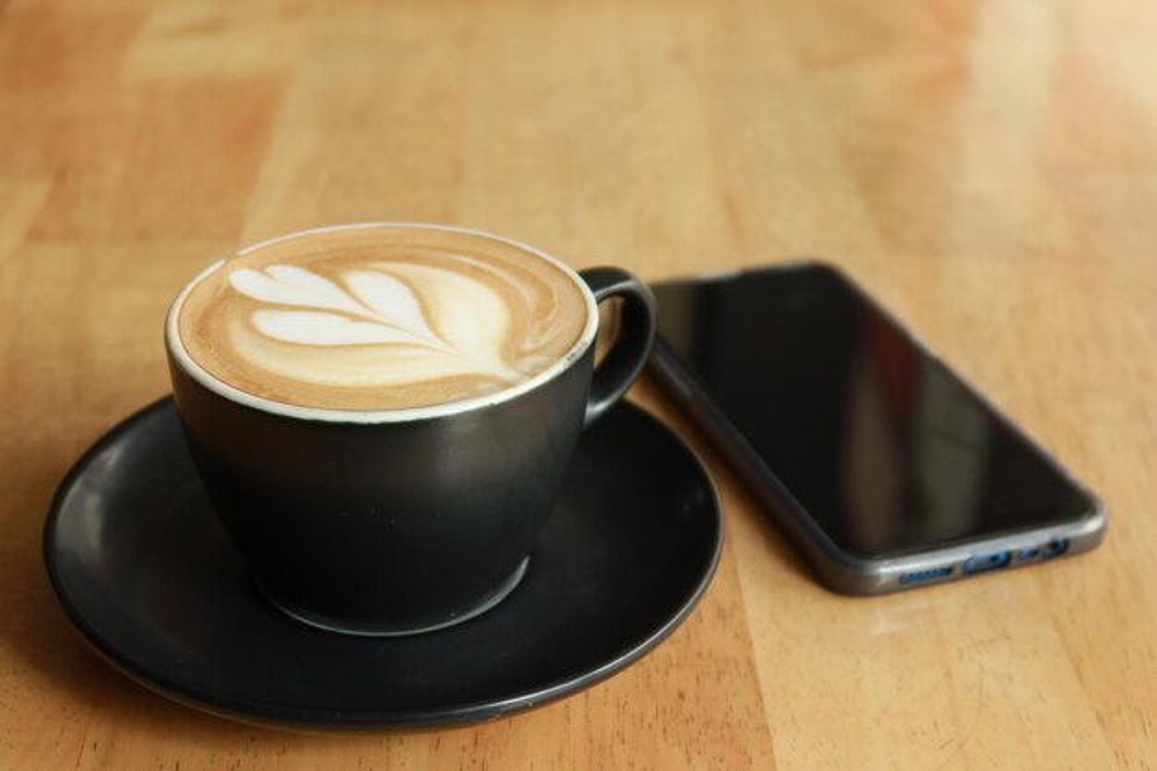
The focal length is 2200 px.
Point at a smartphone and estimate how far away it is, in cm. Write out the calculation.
Pixel: (862, 433)
Edges: (655, 293), (1050, 559)
Apparent size = √((1050 − 655)² + (559 − 293)²) = 476 px
Actual size ≈ 12.7 cm
Distance from the camera = focal length × actual size / apparent size = 2200 × 12.7 / 476 = 58.7 cm
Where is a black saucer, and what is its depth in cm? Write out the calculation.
Pixel: (377, 683)
Edges: (61, 594), (710, 577)
Apparent size = √((710 − 61)² + (594 − 577)²) = 649 px
Actual size ≈ 15.0 cm
Distance from the camera = focal length × actual size / apparent size = 2200 × 15.0 / 649 = 50.8 cm
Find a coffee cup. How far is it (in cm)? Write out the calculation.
Pixel: (394, 413)
Edges: (202, 479), (653, 320)
Apparent size = √((653 − 202)² + (479 − 320)²) = 478 px
Actual size ≈ 10.6 cm
Distance from the camera = focal length × actual size / apparent size = 2200 × 10.6 / 478 = 48.8 cm
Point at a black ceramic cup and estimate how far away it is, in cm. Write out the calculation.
Pixel: (403, 477)
Edges: (230, 533), (633, 381)
Apparent size = √((633 − 230)² + (533 − 381)²) = 431 px
Actual size ≈ 9.5 cm
Distance from the camera = focal length × actual size / apparent size = 2200 × 9.5 / 431 = 48.5 cm
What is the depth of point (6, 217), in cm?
74.0
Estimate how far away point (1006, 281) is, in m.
0.71
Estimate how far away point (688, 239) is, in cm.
74.7
